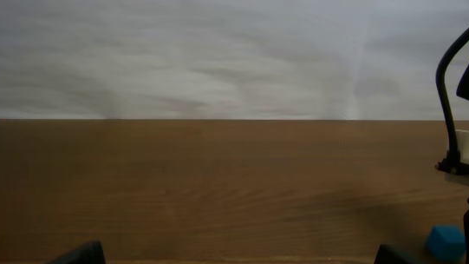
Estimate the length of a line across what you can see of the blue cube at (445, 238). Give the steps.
True size ≈ 3.7 cm
Edges: (445, 226), (445, 260)
Size in the image = 260 - 226 = 34 px
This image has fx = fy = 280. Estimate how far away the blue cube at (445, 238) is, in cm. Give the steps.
Distance from the camera = focal length * true size / size in the image = 280 * 3.7 / 34 = 30.5 cm
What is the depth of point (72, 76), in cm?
58.4
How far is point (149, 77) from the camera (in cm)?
59.0
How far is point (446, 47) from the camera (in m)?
0.566
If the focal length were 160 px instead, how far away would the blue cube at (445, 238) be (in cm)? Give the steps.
Distance from the camera = focal length * true size / size in the image = 160 * 3.7 / 34 = 17.4 cm
